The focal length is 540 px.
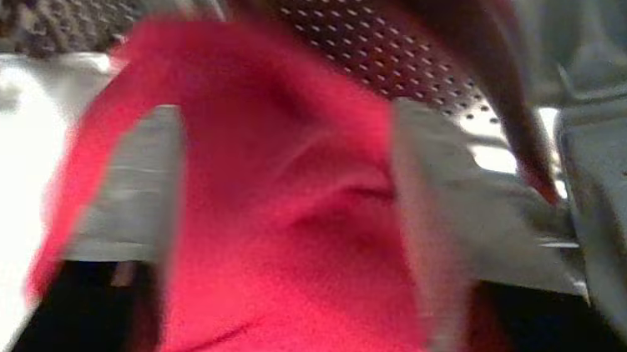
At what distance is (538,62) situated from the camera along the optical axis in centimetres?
41.1

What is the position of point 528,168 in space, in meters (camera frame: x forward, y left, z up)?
(0.451, -0.166, 0.008)

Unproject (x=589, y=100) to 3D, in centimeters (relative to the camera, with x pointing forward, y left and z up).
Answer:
(41.4, -19.6, 5.5)

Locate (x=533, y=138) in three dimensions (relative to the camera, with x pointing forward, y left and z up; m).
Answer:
(0.439, -0.166, 0.030)

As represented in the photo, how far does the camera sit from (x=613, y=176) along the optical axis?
0.405 m

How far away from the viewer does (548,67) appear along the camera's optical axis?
0.411 metres

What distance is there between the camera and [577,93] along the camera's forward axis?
16.31 inches

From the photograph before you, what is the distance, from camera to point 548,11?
38.5 centimetres

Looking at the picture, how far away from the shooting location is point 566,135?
0.425 metres

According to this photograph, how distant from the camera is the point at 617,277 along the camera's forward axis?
38.4 cm

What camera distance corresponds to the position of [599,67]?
1.323ft

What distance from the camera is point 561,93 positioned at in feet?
1.368
